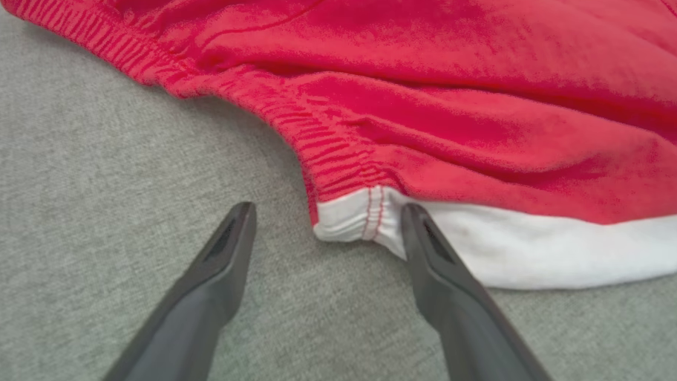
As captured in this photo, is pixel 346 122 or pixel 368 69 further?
pixel 368 69

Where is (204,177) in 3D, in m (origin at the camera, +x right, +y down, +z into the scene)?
(-0.045, -0.005, 0.119)

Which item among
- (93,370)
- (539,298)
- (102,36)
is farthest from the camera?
(102,36)

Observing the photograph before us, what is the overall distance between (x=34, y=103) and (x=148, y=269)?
0.280ft

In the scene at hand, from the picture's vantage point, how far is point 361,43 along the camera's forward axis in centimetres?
13.6

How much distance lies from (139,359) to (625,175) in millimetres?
158

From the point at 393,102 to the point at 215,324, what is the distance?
0.284 ft

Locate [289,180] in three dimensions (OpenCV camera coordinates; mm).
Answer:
(-16, -4, 123)

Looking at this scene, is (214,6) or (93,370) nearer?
(93,370)

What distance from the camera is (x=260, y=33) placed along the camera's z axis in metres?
0.134

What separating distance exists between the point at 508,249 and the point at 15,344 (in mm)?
140

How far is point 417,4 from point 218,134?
87 mm

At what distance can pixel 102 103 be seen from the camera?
13.0 centimetres

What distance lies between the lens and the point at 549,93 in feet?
0.463

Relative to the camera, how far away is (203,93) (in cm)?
12.2

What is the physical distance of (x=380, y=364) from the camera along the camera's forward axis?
0.097 meters

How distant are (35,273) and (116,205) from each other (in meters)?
0.028

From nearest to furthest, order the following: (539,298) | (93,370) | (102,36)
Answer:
(93,370), (539,298), (102,36)

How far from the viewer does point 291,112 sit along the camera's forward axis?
10.7cm

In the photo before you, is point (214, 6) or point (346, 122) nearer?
point (346, 122)

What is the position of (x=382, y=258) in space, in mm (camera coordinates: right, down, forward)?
(14, 21, 113)

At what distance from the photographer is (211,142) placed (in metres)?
0.127

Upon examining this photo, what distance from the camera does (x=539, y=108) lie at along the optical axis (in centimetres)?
13.0
